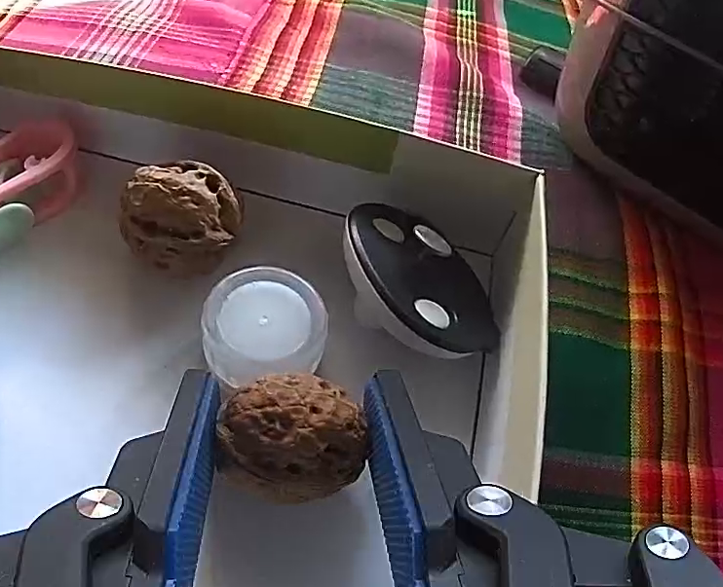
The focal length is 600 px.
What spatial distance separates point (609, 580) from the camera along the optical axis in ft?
0.232

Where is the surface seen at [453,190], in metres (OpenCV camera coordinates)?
(0.024, -0.026, 0.150)

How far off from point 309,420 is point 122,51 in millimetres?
166

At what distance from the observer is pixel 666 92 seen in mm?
157

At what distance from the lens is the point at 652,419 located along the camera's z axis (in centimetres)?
15.1

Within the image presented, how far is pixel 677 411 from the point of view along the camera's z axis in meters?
0.153

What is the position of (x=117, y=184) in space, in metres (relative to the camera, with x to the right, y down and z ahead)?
(-0.069, -0.031, 0.159)

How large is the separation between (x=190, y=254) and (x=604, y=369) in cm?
11.5

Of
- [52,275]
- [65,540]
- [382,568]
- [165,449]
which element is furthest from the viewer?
[52,275]

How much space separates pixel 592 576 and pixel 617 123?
14.6 centimetres

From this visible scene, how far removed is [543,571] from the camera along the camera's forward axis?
0.226ft

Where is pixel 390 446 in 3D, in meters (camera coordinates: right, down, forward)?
(0.005, 0.025, 0.097)

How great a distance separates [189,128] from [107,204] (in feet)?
0.106

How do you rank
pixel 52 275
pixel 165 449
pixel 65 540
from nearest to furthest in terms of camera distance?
pixel 65 540
pixel 165 449
pixel 52 275

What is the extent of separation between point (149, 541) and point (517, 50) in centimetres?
24.2

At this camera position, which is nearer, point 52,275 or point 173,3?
point 52,275

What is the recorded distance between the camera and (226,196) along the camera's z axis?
0.135 meters

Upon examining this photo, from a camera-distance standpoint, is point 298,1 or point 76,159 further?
point 298,1

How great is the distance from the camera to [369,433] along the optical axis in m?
0.111

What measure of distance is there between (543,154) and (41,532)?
0.620 ft

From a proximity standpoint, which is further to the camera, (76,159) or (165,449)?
(76,159)

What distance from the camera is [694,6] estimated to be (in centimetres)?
13.6

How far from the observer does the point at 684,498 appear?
13.9cm
